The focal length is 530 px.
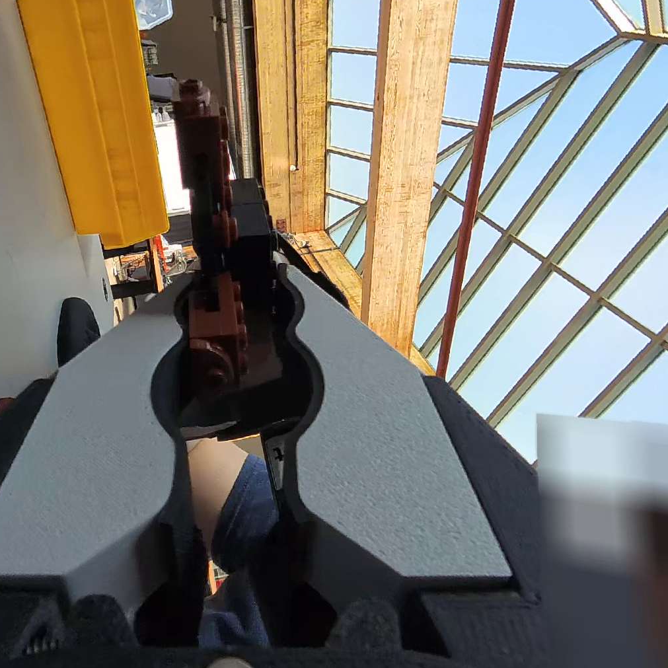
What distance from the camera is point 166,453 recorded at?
0.253 feet

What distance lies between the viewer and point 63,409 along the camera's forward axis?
0.269 ft

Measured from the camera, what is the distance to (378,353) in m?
0.10

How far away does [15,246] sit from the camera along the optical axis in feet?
1.02

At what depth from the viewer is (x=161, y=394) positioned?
9.1 centimetres

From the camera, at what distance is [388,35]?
4.35 metres

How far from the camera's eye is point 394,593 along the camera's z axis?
0.07m

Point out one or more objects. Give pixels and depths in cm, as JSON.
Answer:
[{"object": "yellow bin", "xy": [95, 98], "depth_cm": 48.2}]
